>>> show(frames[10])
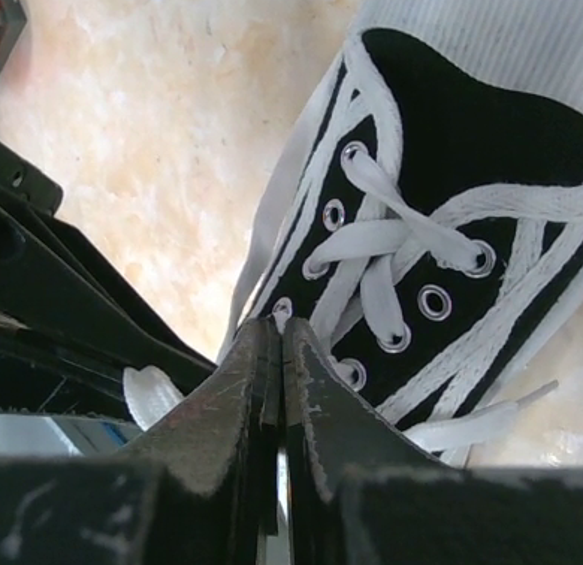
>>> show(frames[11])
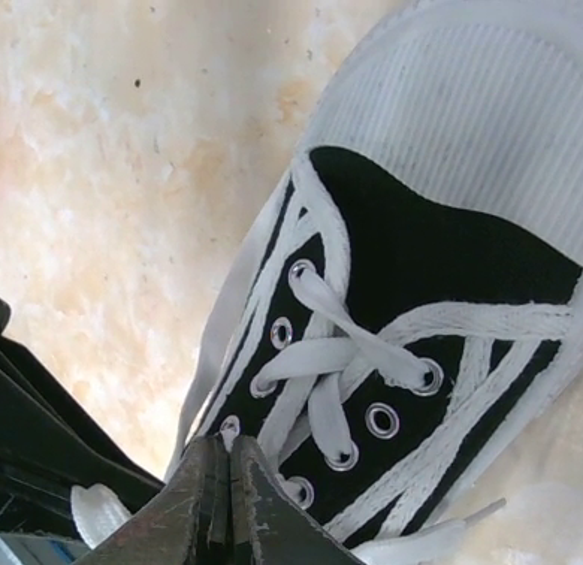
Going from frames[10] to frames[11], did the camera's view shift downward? no
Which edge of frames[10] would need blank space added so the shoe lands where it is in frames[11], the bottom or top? top
